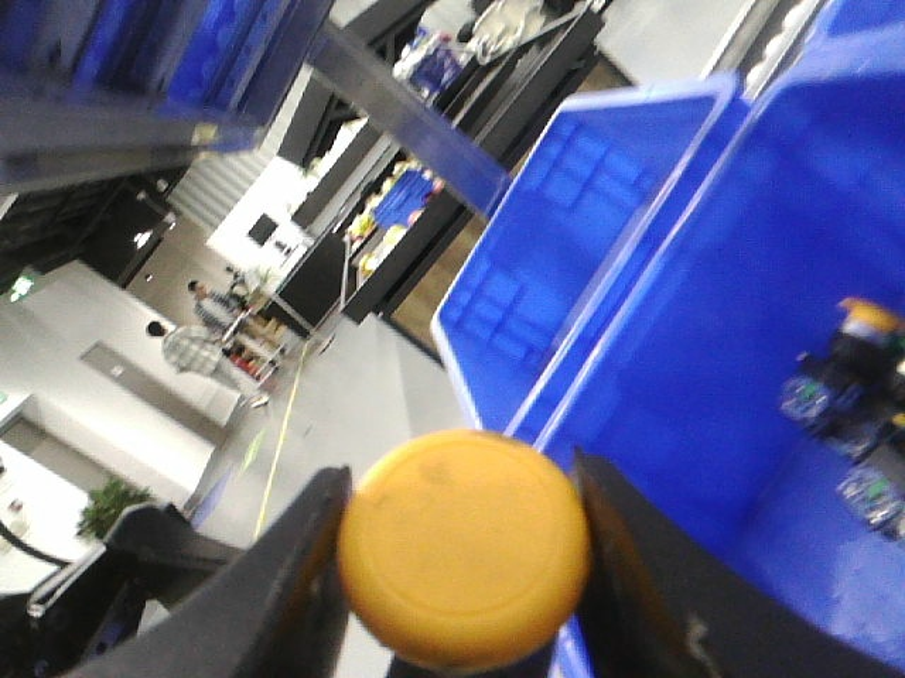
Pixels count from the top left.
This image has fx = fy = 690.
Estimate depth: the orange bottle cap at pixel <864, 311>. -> 40.2 cm from the camera.
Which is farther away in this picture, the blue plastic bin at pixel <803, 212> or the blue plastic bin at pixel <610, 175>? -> the blue plastic bin at pixel <610, 175>
